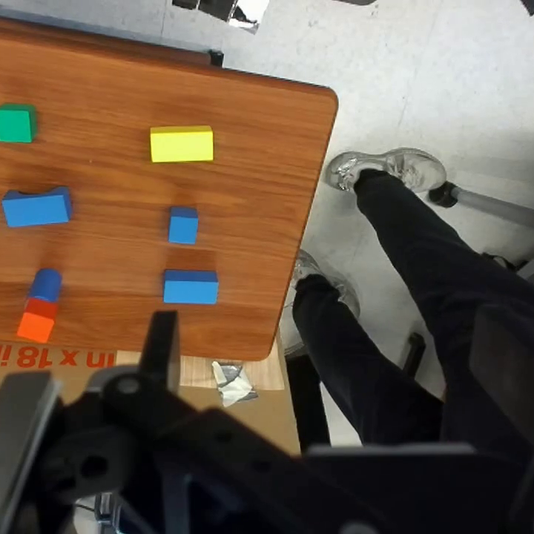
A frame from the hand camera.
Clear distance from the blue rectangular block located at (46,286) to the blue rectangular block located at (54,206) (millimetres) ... 60 millimetres
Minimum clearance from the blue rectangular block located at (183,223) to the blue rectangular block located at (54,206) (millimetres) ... 96 millimetres
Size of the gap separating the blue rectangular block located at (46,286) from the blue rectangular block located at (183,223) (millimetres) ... 126 millimetres
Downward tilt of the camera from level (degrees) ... 61°
